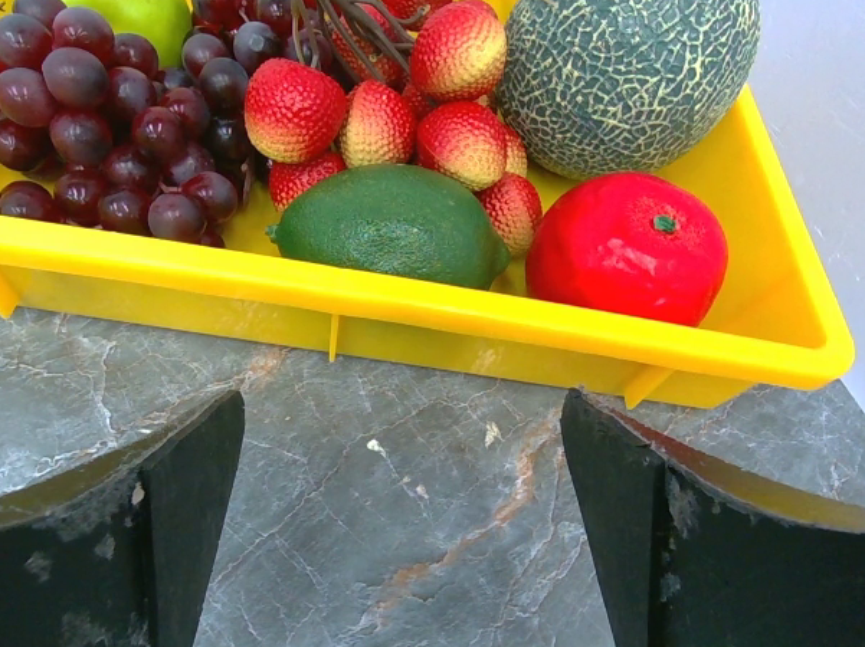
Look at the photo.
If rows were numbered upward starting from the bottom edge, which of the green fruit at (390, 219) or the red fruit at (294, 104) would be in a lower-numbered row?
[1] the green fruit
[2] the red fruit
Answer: 1
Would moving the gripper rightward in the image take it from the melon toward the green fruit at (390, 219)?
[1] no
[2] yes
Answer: 1
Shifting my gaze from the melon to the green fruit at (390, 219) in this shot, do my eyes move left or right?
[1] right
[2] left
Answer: 2
